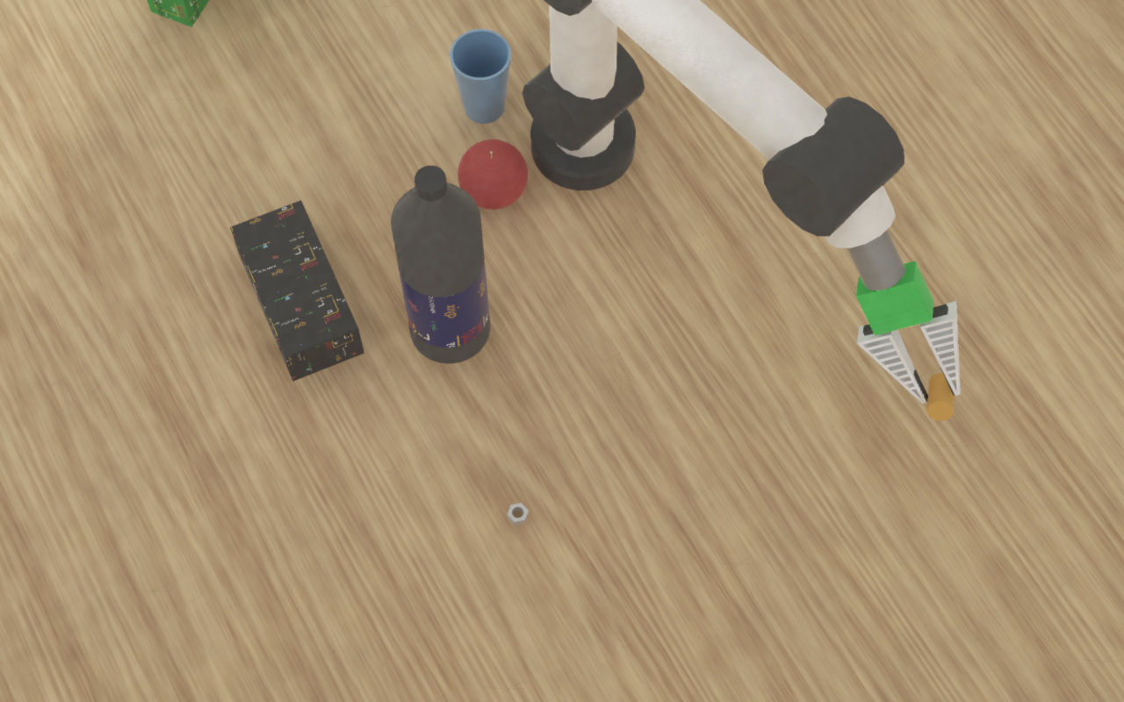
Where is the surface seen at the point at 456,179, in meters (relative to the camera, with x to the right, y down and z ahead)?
(-0.120, -0.194, 2.129)

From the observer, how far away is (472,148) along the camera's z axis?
81.57 inches

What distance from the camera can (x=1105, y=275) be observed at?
6.789ft

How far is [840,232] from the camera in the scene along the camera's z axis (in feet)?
5.788

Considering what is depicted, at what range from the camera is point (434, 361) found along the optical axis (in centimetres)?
202.9

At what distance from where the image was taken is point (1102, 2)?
223.0 cm

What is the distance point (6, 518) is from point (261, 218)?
0.413m

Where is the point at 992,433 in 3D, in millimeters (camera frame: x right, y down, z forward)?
(455, 88, 1988)

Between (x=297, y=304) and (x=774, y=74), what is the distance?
0.573 metres

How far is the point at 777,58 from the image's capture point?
2198 mm

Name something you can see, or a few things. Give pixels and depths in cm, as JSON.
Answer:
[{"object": "bottle", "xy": [442, 268], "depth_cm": 183.4}, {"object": "cup", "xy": [481, 73], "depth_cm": 215.2}]

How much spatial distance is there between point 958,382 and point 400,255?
56.9cm

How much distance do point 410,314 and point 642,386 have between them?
10.26 inches

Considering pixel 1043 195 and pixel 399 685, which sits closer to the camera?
pixel 399 685

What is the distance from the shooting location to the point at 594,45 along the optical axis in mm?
1910

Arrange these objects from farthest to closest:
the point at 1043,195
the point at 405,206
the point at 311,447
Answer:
1. the point at 1043,195
2. the point at 311,447
3. the point at 405,206

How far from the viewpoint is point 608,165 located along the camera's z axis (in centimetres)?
209.5

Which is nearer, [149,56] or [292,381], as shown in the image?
[292,381]
